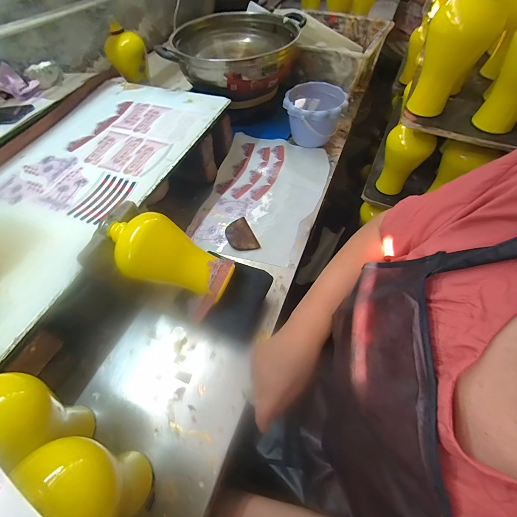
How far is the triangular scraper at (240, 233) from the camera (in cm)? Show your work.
Opposite edges: (235, 220), (252, 250)
True size ≈ 7.7 cm
Apparent size = sqrt((252 - 235)^2 + (250 - 220)^2) = 34 px
Focal length ≈ 270 px
Depth = focal length * true size / apparent size = 270 * 7.7 / 34 = 61.1 cm
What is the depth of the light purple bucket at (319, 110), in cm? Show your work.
Opposite edges: (315, 81), (315, 148)
True size ≈ 18.4 cm
Apparent size = 148 - 81 = 67 px
Depth = focal length * true size / apparent size = 270 * 18.4 / 67 = 74.1 cm
